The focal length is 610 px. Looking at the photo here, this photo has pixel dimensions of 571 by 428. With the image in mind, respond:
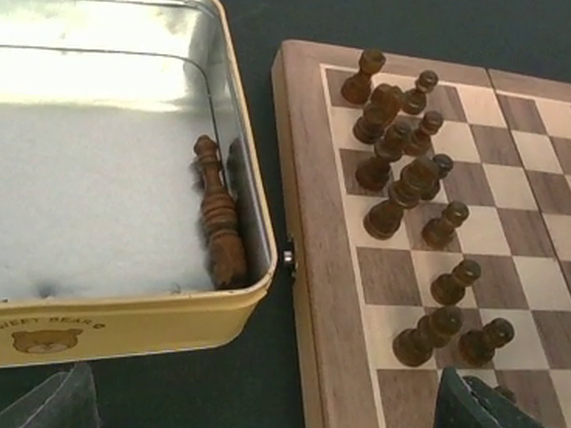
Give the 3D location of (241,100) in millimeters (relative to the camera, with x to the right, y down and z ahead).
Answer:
(-21, -54, 288)

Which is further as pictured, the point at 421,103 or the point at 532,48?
the point at 532,48

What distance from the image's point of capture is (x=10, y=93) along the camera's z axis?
1.042ft

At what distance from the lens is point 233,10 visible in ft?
1.335

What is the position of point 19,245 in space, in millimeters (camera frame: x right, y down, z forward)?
(-122, 14, 273)

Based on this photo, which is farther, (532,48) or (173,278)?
(532,48)

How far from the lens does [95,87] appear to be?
33.6cm

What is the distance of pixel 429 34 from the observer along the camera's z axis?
0.455 meters

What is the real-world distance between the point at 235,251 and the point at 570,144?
240 mm

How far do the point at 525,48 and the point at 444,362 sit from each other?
30.7 centimetres

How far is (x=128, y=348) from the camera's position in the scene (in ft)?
0.835

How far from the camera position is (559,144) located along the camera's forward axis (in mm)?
387

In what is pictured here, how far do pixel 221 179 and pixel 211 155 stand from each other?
0.013 metres

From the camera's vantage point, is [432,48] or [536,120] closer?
[536,120]

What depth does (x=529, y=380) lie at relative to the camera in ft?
0.936

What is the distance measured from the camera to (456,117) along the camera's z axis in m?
0.373

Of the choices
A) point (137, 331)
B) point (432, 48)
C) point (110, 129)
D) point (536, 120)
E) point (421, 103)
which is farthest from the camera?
point (432, 48)

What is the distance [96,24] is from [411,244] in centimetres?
20.6

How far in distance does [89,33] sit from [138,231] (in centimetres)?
12.0

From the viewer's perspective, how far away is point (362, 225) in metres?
0.307

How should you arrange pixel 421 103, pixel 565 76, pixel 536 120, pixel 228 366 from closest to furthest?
pixel 228 366 < pixel 421 103 < pixel 536 120 < pixel 565 76

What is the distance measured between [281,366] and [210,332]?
42 millimetres

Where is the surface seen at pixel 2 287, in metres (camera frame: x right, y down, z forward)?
(-0.123, 0.032, 0.260)
